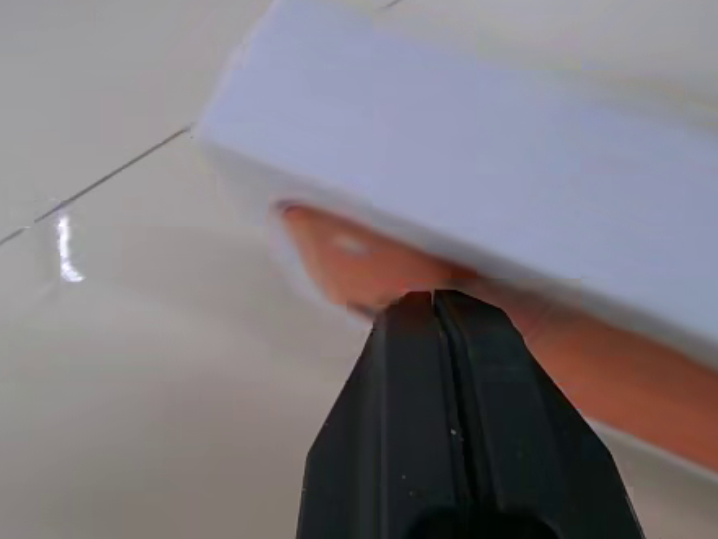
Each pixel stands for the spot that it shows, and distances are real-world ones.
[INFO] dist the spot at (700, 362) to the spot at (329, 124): 6.5 centimetres.
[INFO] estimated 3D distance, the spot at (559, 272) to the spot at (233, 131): 5.5 centimetres.
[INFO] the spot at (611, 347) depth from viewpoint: 9.7 centimetres.
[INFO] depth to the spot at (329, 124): 10.0 centimetres.
